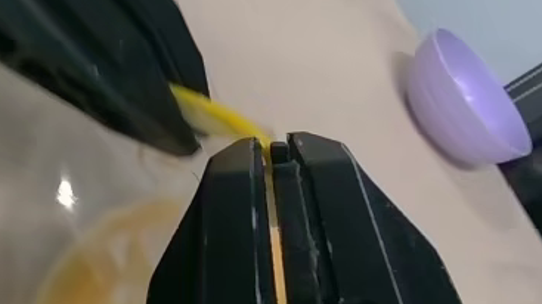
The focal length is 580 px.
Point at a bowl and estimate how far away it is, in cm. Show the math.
Pixel: (464, 109)
Edges: (417, 52), (506, 161)
Apparent size = √((506 − 417)² + (161 − 52)²) = 141 px
Actual size ≈ 11.4 cm
Depth = focal length × actual size / apparent size = 580 × 11.4 / 141 = 46.9 cm
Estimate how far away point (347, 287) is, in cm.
6.3
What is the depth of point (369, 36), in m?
0.537
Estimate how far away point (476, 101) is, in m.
0.508
